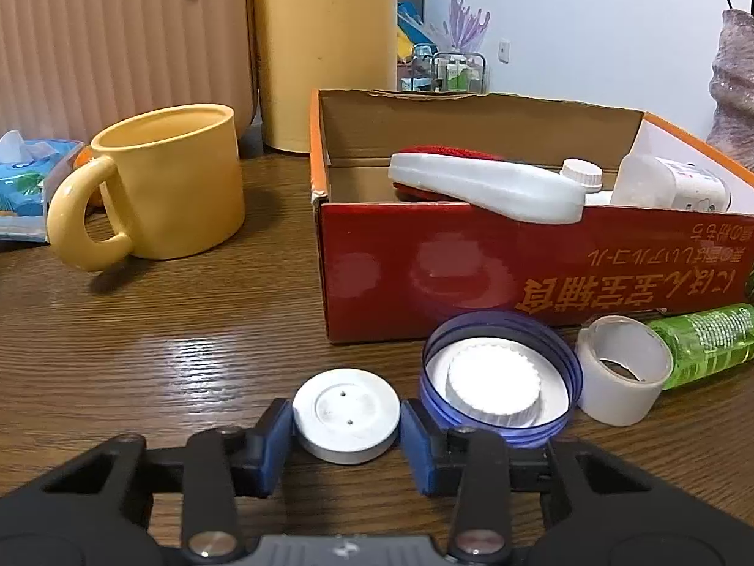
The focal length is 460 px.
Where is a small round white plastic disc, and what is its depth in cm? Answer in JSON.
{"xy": [346, 424], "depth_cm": 15.5}
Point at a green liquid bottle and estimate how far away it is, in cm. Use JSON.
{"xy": [718, 343], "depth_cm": 15.9}
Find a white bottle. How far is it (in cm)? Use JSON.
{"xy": [669, 184], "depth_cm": 22.6}
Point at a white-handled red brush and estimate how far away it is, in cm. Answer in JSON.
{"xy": [485, 187], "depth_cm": 14.1}
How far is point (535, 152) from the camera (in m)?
0.384
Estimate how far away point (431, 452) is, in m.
0.103
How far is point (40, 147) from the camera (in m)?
0.293
